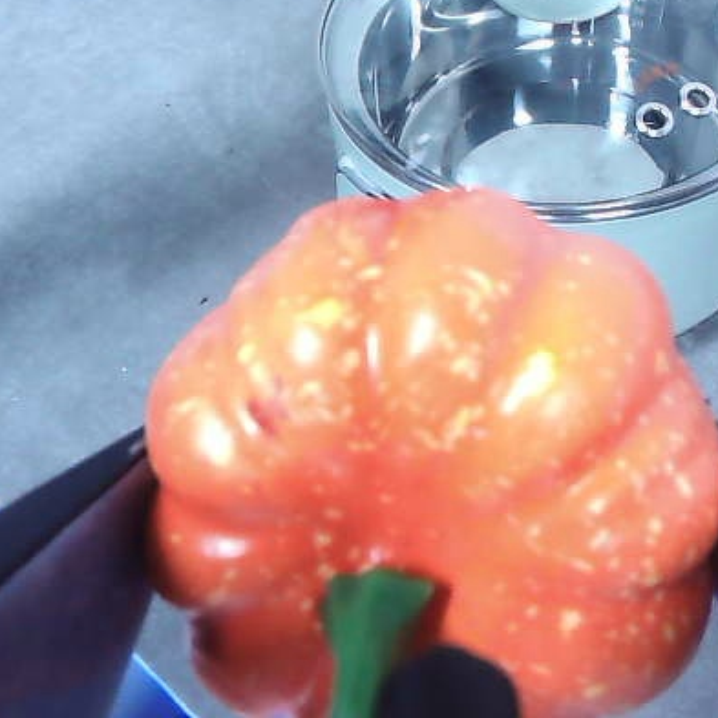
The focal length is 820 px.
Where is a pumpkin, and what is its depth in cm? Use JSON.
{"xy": [439, 464], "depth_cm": 8.4}
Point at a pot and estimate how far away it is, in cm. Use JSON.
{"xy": [667, 253], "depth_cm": 35.9}
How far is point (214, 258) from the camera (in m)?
0.514
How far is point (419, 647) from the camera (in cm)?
8.3
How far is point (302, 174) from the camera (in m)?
0.551
